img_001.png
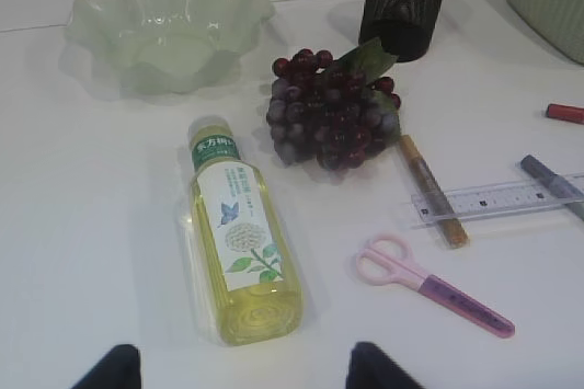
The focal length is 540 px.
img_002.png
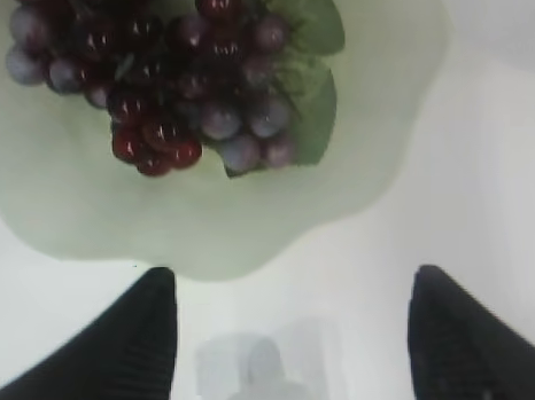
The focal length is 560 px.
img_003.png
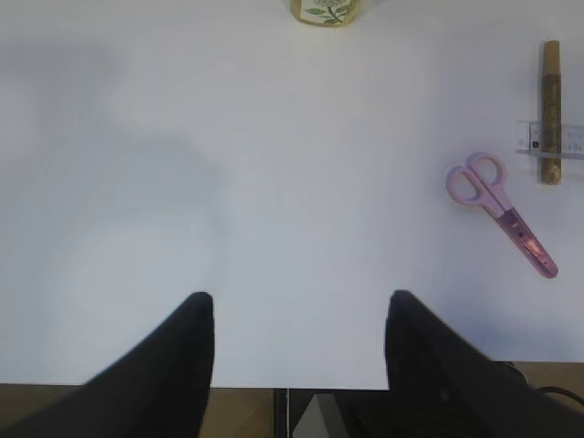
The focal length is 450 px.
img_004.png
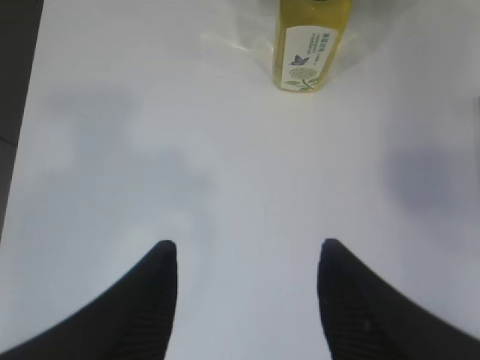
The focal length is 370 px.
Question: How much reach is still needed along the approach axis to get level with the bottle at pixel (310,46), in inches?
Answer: 9.9 in

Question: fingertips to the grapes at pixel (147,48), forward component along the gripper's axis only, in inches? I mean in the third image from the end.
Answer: 5.2 in

